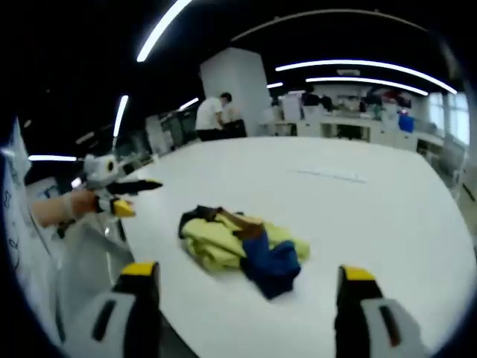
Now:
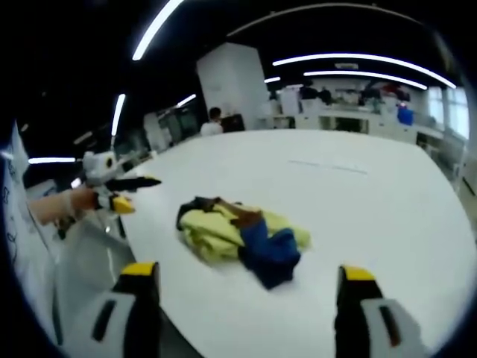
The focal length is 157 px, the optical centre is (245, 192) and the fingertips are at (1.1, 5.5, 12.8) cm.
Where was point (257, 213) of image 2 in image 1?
[259, 225]
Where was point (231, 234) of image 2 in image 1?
[233, 245]
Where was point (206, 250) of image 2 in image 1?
[208, 259]
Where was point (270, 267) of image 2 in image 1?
[271, 279]
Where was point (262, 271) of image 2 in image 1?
[263, 282]
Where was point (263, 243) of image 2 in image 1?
[265, 256]
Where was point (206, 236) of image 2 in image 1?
[208, 247]
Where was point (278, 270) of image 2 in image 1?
[279, 282]
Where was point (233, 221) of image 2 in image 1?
[235, 232]
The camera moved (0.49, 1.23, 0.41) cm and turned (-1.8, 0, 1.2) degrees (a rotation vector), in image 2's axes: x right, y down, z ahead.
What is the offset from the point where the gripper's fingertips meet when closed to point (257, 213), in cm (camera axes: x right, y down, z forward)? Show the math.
Match in image 1: (259, 225)
Lens distortion: small
Corrected for the turn = (259, 225) rotated by (1.8, 0, -1.2) degrees = (260, 220)
Parallax in y = 220 - 213 = 7 px, too small to triangulate
Depth by eye ≈ 26.1 cm
Right of the camera ≈ 2.1 cm
Down from the camera ≈ 3.6 cm
Offset = (right, down, depth) - fingertips = (2.1, 3.6, 26.1) - (1.1, 5.5, 12.8) = (1.0, -1.9, 13.3) cm
Is that point where the fingertips would close? no
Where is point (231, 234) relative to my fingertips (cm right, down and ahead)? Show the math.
Match in image 1: (233, 245)
Lens distortion: small
Corrected for the turn = (233, 245) rotated by (1.8, 0, -1.2) degrees = (234, 240)
Parallax in y = 240 - 234 = 6 px, too small to triangulate
Depth by eye ≈ 24.3 cm
Right of the camera ≈ -2.2 cm
Down from the camera ≈ 6.8 cm
Offset = (right, down, depth) - fingertips = (-2.2, 6.8, 24.3) - (1.1, 5.5, 12.8) = (-3.3, 1.3, 11.5) cm
Is that point where the fingertips would close? no
